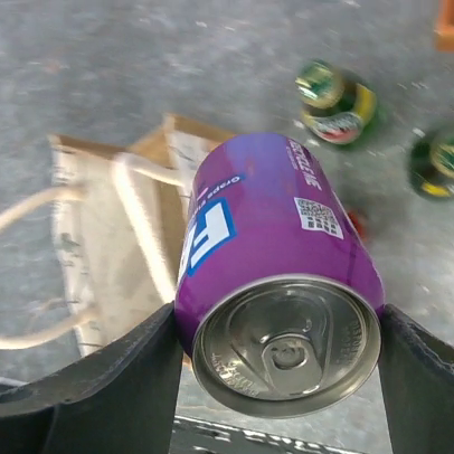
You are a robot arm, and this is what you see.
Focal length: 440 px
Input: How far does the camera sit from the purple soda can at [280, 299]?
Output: 12.0 cm, roughly.
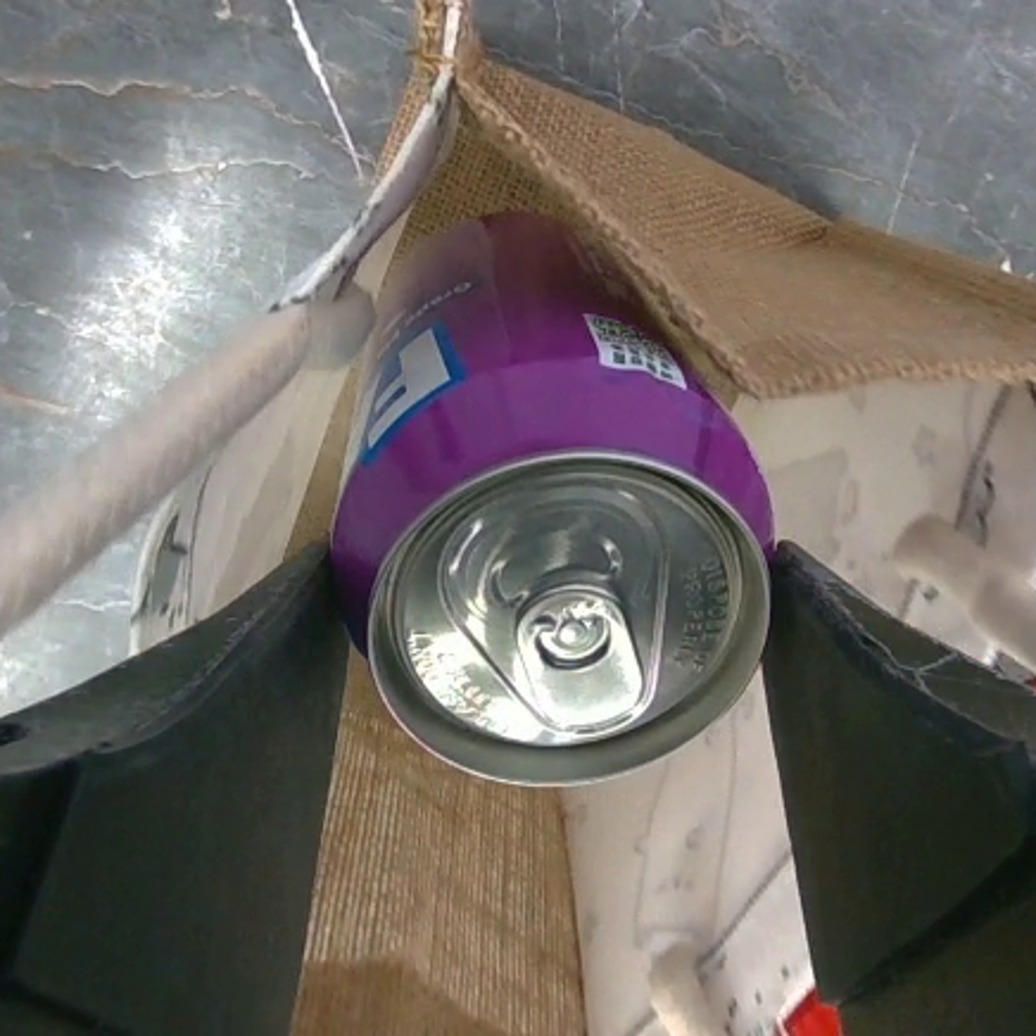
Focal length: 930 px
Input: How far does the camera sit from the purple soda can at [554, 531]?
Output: 12.0 cm, roughly.
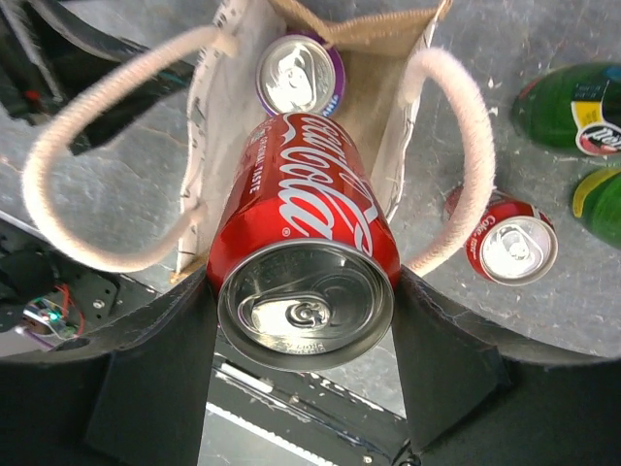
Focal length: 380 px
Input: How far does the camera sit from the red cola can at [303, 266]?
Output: 11.0 cm, roughly.
